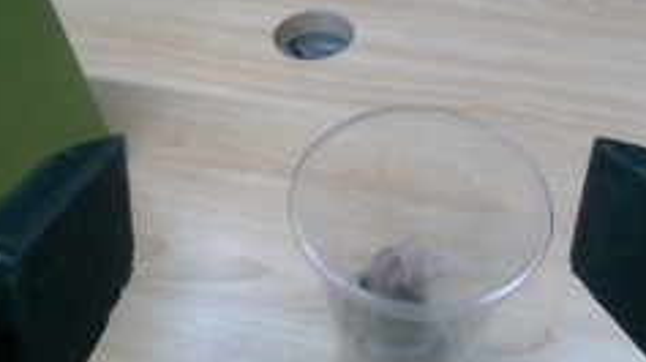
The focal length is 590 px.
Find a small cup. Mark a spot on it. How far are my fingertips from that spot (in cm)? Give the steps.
Where the fingertips would meet: at (339, 192), depth ~ 11.2 cm
Small cup: at (421, 200), depth ~ 19.9 cm
Ahead = object depth - fingertip depth = 19.9 - 11.2 = 8.7 cm
Right of the fingertips ~ 3.4 cm
Down from the fingertips ~ 0.9 cm
Total distance = sqrt(ahead**2 + right**2 + down**2) = sqrt(8.7**2 + 3.4**2 + 0.9**2) = 9.4 cm
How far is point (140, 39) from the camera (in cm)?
37.8
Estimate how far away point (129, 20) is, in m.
0.39
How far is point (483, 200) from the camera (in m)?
0.18
